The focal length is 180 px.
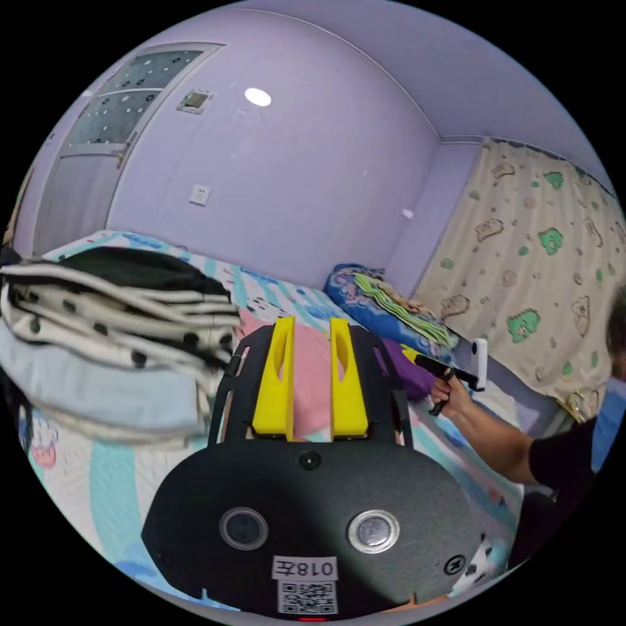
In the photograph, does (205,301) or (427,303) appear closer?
(205,301)

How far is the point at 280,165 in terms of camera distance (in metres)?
1.066

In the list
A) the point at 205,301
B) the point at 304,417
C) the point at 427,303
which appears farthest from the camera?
the point at 427,303

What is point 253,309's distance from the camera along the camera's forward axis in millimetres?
747

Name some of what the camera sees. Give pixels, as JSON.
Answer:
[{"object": "purple cloth", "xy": [401, 372]}]

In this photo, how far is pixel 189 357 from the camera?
20.6 cm

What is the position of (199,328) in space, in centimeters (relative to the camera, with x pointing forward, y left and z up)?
(21.8, 15.6, -1.4)

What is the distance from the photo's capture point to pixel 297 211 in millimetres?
1309

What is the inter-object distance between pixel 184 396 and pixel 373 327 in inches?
48.30

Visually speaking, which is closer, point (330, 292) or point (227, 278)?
point (227, 278)

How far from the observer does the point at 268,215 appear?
4.026ft

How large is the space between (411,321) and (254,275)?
1133mm

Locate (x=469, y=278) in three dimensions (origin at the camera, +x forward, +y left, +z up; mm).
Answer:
(1250, -1350, 354)

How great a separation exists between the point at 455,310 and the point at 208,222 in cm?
208.4

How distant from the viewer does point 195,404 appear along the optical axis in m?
0.177

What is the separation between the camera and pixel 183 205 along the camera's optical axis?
2.978 ft

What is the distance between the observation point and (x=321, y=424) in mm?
359

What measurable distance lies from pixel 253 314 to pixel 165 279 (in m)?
0.485
